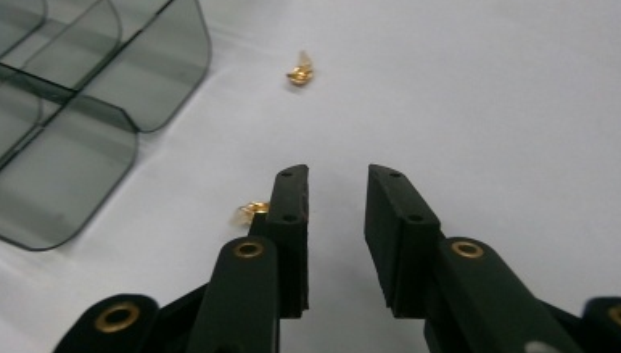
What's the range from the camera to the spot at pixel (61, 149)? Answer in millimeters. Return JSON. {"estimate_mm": 160}
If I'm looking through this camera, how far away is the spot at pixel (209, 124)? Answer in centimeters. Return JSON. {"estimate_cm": 16.5}
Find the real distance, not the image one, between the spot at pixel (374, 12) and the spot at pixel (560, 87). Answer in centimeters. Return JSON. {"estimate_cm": 10.4}
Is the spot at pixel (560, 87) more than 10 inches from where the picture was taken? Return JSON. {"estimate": false}
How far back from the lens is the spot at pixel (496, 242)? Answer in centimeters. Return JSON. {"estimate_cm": 13.1}
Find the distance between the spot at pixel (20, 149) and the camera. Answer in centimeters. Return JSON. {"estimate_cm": 16.0}
